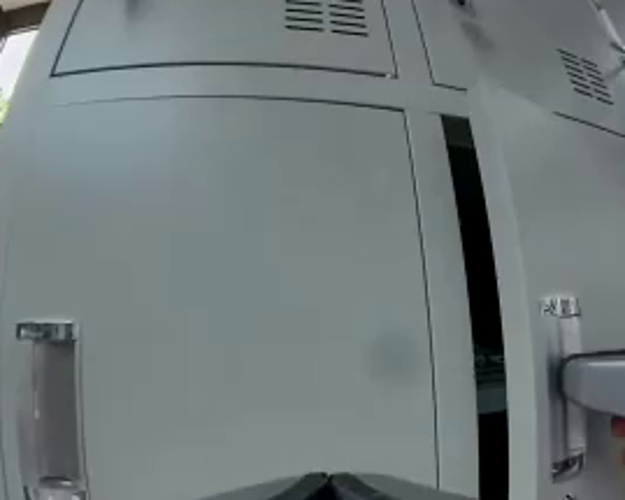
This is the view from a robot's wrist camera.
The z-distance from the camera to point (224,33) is 246mm.
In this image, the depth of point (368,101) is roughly 245mm.
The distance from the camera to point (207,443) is 163mm.
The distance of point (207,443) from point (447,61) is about 329mm.
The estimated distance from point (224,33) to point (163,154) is 113mm.
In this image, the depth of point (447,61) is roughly 273mm.
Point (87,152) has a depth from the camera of 203mm.
